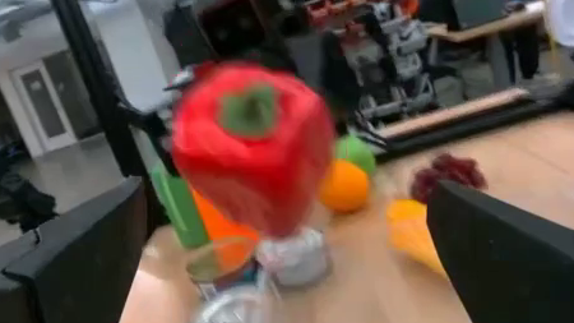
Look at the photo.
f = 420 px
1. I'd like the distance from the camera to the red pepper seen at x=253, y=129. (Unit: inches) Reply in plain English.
Along the camera's viewing axis, the red pepper seen at x=253, y=129 is 7.0 inches out.
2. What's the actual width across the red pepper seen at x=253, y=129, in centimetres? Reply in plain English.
A grasp on the red pepper seen at x=253, y=129 requires a jaw opening of about 7.6 centimetres.
